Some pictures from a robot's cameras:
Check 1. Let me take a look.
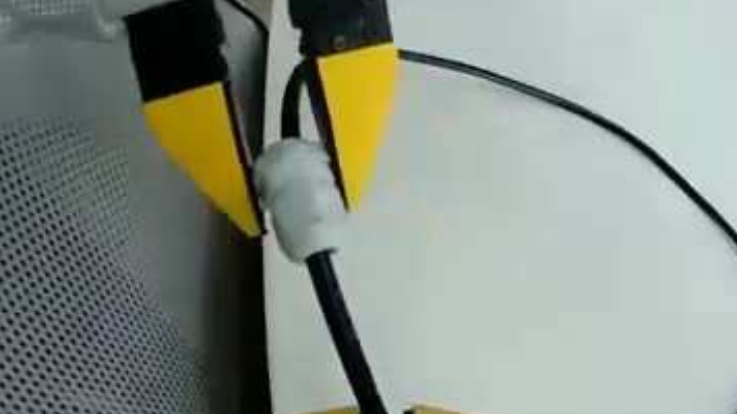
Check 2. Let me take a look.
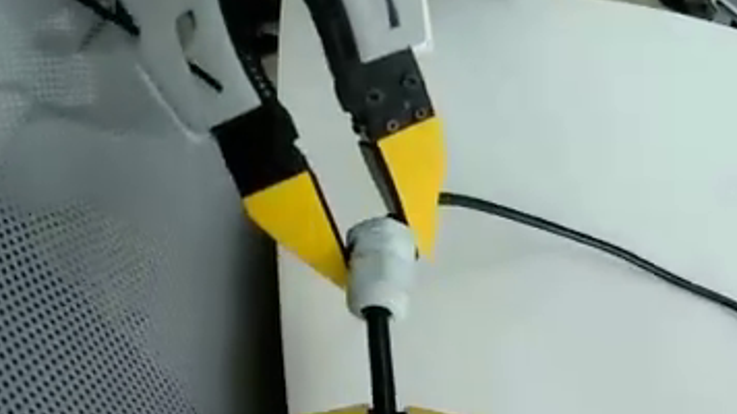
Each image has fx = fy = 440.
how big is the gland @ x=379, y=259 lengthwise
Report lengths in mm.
27 mm

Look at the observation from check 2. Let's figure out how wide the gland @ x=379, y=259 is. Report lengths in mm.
19 mm

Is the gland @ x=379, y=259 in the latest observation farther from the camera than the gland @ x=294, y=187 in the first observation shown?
Yes

